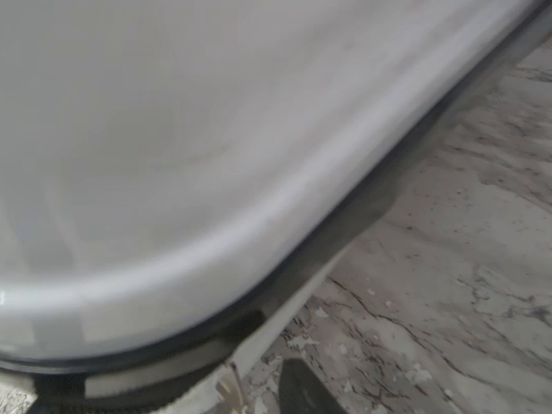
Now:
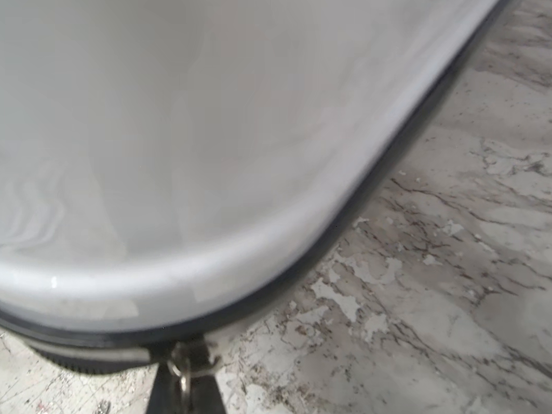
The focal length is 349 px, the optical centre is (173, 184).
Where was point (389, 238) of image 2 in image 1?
[337, 372]
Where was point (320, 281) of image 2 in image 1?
[243, 411]
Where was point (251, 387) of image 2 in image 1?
out of view
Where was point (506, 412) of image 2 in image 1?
out of view
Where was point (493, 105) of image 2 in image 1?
[496, 227]
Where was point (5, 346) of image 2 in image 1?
out of view
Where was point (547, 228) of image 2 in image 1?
[545, 402]
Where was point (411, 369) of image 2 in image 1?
out of view
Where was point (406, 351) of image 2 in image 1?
out of view
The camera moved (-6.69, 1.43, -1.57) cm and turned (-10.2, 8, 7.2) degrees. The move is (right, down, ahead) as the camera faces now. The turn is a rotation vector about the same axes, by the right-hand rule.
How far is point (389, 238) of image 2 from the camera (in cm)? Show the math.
In image 1: (337, 372)
Lens distortion: small, but non-square pixels can throw off triangulation
Depth ≈ 21.1 cm
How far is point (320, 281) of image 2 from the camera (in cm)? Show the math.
In image 1: (243, 411)
Lens distortion: small, but non-square pixels can throw off triangulation
Depth ≈ 20.5 cm
